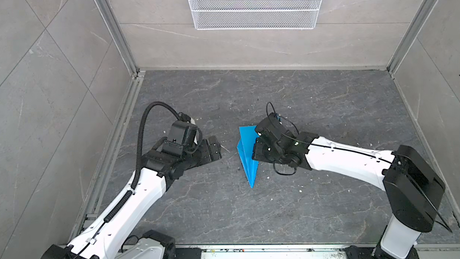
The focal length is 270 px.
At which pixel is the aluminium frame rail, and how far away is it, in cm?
(87, 216), 85.3 cm
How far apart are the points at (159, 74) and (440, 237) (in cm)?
117.2
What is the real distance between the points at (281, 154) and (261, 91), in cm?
52.9
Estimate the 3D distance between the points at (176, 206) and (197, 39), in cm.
65.3
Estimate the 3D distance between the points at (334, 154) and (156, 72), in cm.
92.5
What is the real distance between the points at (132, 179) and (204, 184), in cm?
40.1
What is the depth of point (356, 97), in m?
1.139
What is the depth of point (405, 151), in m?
0.494
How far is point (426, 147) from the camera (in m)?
1.045
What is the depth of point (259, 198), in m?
0.866
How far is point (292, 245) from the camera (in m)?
0.782
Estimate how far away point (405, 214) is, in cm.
48.2
